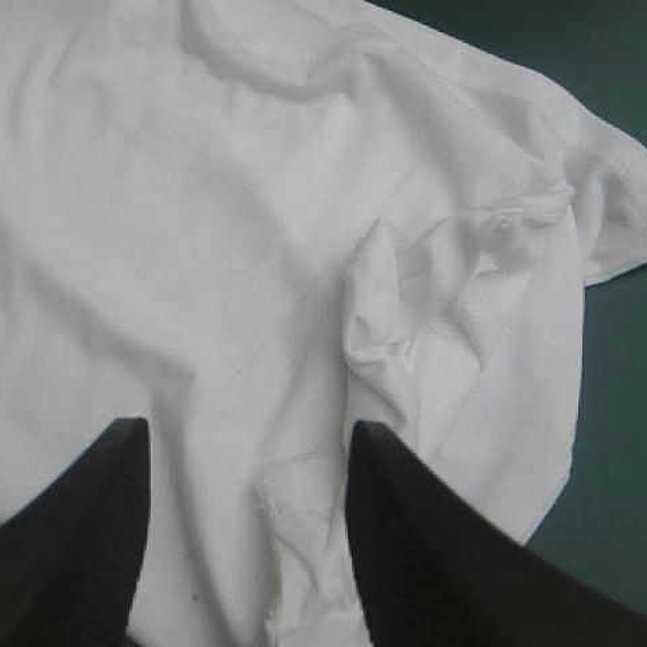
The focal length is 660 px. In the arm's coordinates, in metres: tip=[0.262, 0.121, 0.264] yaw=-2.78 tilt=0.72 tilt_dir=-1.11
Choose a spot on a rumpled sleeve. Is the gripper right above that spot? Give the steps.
Rumpled sleeve: pixel (445, 298)
Where the gripper would land: (275, 510)
Offset right in the image: about 0.077 m
Offset up in the image: about 0.093 m
Image right, in the arm's axes = (cos(yaw), sin(yaw)) = (cos(-2.78), sin(-2.78)) = (-0.935, -0.354)
Image up, in the arm's axes = (-sin(yaw), cos(yaw)) = (0.354, -0.935)
Move = offset right * image right + offset up * image up = 0.077 * (-0.935, -0.354) + 0.093 * (0.354, -0.935) = (-0.039, -0.114) m
Goal = tip + move = (0.262, 0.121) + (-0.039, -0.114) = (0.223, 0.007) m
Distance to move = sqrt((-0.039)^2 + (-0.114)^2) = 0.120 m
Lined up (within 0.02 m)? 0.120 >= 0.02, so no
